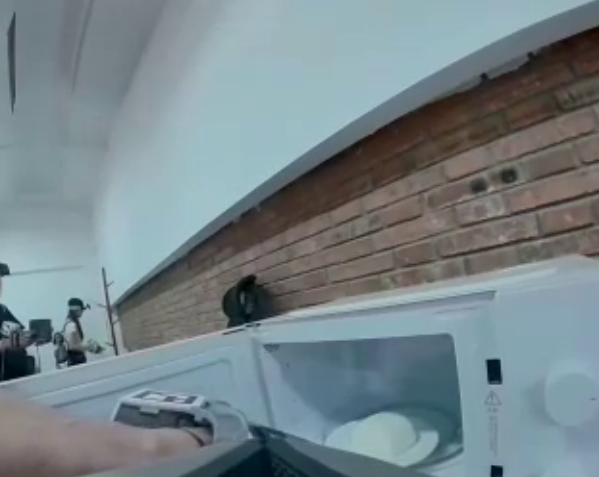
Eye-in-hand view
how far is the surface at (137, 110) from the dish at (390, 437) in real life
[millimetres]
2534
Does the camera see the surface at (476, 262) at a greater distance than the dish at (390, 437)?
yep
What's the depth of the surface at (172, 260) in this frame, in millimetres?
1747
